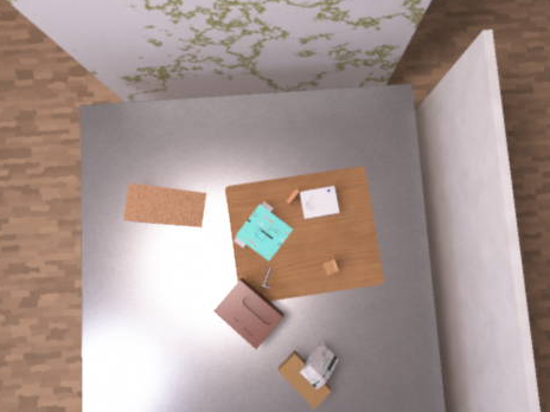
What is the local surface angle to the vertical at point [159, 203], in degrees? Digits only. 73
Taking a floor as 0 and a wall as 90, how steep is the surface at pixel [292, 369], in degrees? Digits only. 1
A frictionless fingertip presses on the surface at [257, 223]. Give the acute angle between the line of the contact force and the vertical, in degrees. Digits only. 16
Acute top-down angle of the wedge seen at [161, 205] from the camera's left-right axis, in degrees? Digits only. 6
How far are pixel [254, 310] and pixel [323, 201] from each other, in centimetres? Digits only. 32
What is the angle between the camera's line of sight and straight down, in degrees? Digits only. 7
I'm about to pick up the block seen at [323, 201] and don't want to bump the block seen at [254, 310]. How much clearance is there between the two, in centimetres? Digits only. 22
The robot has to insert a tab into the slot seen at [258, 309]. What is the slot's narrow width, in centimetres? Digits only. 3
